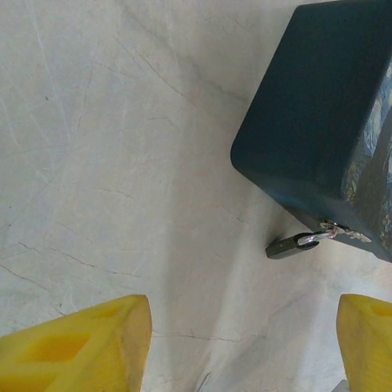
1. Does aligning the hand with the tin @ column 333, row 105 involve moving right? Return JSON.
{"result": true}
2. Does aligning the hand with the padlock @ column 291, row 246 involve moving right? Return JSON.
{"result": true}
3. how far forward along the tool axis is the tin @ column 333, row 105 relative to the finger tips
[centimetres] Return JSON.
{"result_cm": 11.0}
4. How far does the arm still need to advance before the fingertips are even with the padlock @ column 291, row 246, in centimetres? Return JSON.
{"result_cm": 13.1}
